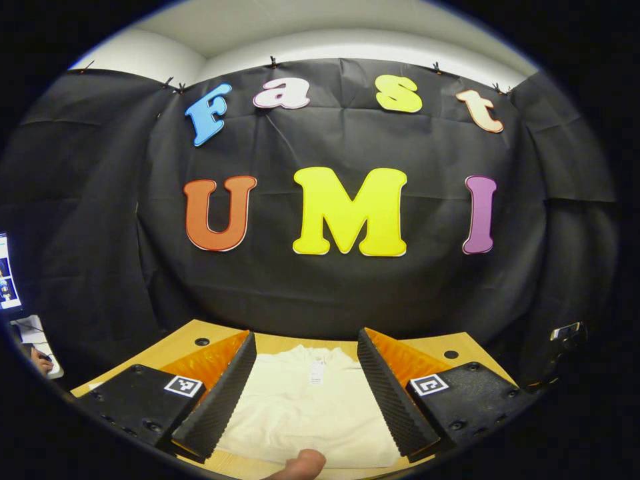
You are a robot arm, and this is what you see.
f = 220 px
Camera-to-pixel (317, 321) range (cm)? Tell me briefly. Maybe 65.3 centimeters.
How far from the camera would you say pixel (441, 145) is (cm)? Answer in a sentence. Pixel (441, 145) sits about 58.3 centimeters away.
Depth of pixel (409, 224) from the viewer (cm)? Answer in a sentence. I'd say 60.1 centimeters.
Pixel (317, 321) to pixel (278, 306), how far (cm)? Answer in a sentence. I get 14.2 centimeters.
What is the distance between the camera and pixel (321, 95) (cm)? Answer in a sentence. Its depth is about 61.8 centimeters.
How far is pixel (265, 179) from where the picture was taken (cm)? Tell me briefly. 65.6 centimeters or so.
